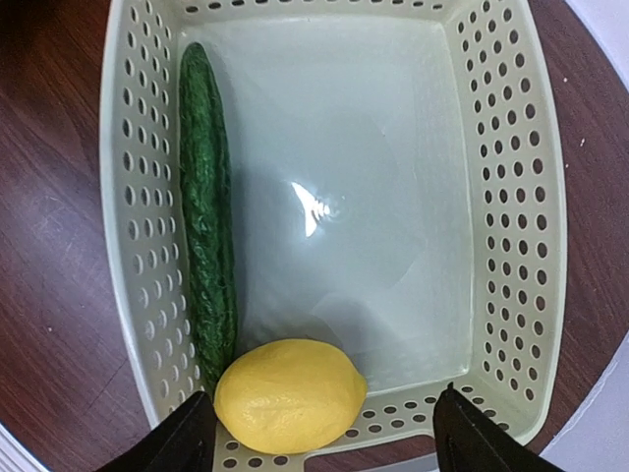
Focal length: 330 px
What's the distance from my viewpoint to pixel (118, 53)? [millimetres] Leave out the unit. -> 109
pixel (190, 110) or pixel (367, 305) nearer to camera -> pixel (190, 110)
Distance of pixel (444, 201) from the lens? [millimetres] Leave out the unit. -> 211
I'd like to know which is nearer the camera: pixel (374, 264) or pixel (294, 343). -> pixel (294, 343)
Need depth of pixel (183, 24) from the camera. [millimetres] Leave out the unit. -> 176
